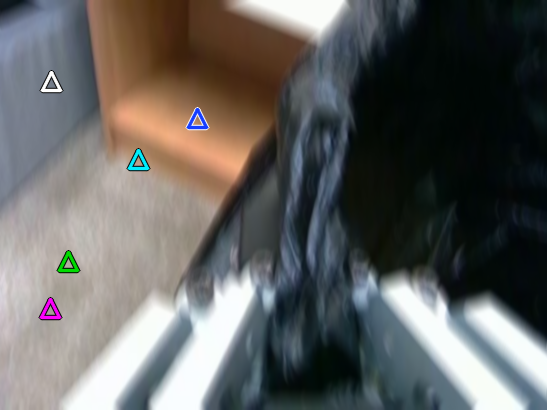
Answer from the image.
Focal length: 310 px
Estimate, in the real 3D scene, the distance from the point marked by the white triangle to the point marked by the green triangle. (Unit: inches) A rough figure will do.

9

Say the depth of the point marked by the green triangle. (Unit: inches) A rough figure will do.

18

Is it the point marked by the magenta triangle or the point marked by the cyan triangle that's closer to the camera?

point marked by the magenta triangle

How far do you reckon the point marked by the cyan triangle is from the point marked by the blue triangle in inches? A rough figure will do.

5

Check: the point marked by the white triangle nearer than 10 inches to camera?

Nope

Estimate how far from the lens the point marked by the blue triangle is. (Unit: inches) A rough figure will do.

23

